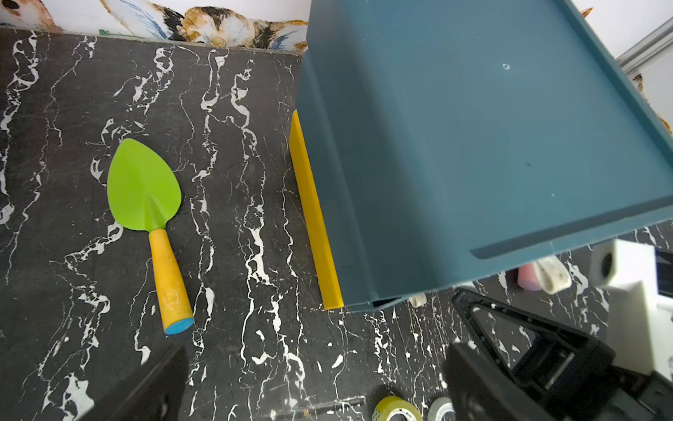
### Find the distance between the green trowel seen at (145, 187) and the camera. Measure in mm.
298

### If you measured from the camera, would point (106, 313) or point (621, 5) be closer?
point (106, 313)

### Of point (374, 276) and point (183, 178), which one is farther from the camera?
point (183, 178)

### how far point (621, 5) from the green trowel seen at (145, 187)
Measure in mm.
789

### Estimate how far from the lens point (547, 241) is. Measure in mm.
131

### Tell me how far into the scene point (385, 56) sits, measured from the camera. Measure in mm.
148

### Range to point (517, 232)? Measure in mm.
131

### what is distance between point (547, 241) and point (106, 313)
Measure in mm.
353

